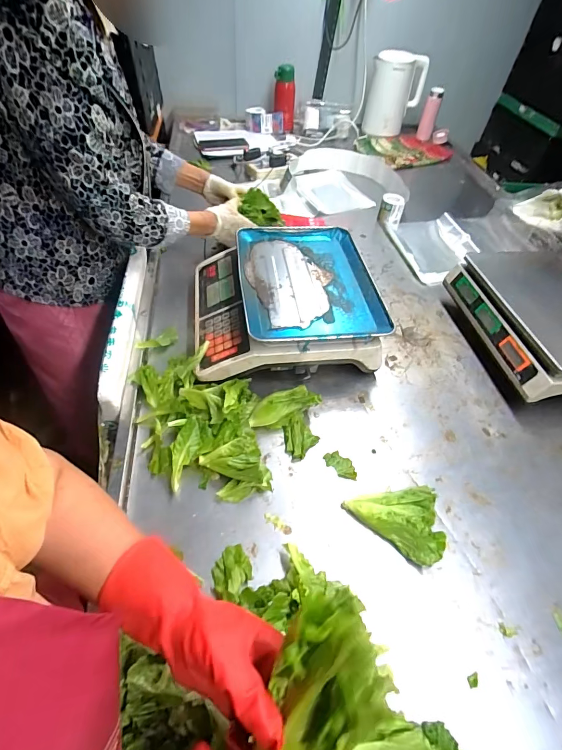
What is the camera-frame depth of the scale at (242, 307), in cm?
69.8
